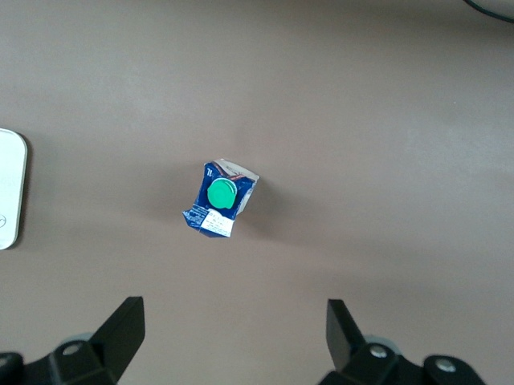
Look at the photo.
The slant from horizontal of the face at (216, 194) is 14°.
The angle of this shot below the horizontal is 83°.
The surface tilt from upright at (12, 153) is 89°.
